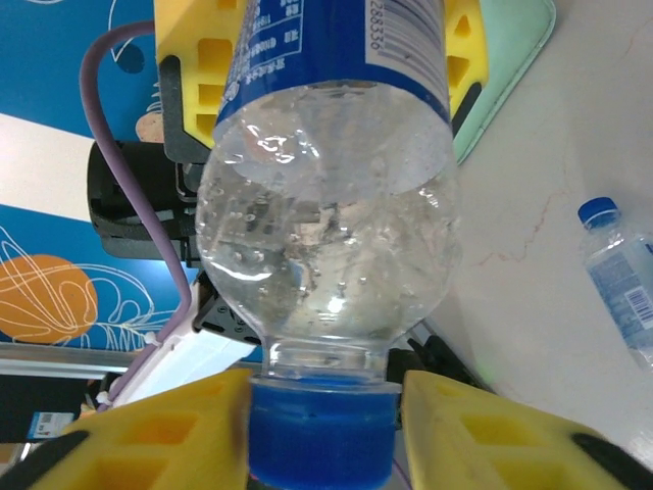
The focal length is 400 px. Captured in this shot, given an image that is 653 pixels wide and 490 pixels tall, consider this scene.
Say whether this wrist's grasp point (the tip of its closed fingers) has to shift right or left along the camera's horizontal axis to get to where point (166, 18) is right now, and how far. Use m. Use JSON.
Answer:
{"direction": "left", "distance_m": 0.041}

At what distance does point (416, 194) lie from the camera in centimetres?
7.7

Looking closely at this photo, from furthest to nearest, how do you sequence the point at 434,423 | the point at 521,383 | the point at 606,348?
the point at 521,383 → the point at 606,348 → the point at 434,423

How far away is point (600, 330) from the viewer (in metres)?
0.394

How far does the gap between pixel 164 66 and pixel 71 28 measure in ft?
1.635

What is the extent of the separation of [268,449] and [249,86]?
70 millimetres

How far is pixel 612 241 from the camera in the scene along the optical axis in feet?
1.190

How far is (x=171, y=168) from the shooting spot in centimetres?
22.1

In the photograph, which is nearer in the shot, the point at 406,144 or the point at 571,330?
the point at 406,144

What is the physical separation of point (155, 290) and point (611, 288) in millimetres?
619

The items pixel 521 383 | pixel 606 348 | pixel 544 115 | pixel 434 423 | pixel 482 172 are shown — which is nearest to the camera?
pixel 434 423

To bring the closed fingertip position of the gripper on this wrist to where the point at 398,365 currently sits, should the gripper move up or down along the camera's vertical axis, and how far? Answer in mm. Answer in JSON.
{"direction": "down", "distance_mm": 110}

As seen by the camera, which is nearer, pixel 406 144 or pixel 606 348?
pixel 406 144

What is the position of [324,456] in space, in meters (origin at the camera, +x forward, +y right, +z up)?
(0.070, 0.000, -0.037)

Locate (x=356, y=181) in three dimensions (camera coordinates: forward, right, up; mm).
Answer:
(75, 6, 12)

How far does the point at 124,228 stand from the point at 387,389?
196 millimetres

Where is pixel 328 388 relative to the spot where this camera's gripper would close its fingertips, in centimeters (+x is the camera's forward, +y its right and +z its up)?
(-2.0, -0.1, 0.7)

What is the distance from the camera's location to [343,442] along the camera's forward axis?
7.1 centimetres

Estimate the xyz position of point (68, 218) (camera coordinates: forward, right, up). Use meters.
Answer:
(0.572, -0.368, 0.038)

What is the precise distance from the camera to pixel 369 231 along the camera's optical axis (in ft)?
0.246

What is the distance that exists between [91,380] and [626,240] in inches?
30.41

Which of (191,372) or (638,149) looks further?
(638,149)

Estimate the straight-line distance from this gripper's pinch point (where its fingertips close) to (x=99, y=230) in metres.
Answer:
0.187

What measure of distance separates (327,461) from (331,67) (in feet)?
0.234

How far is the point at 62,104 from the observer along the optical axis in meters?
0.508

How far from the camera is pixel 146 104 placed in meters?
0.530

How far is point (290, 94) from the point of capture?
0.248 ft
